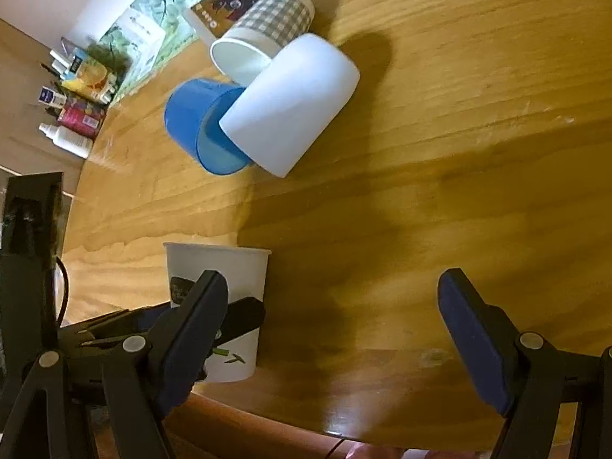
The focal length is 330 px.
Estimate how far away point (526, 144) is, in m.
0.16
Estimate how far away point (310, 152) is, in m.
0.24
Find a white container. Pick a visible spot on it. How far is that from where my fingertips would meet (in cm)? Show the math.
Where the fingertips would meet: pixel (336, 276), depth ≈ 12.9 cm
White container: pixel (291, 102), depth ≈ 20.3 cm
Forward = object depth - fingertip depth = 20.3 - 12.9 = 7.4 cm
Right of the fingertips ≈ -2.8 cm
Down from the fingertips ≈ -8.8 cm
Total distance = √(forward² + right² + down²) = √(7.4² + (-2.8)² + (-8.8)²) = 11.8 cm
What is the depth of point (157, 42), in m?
0.54
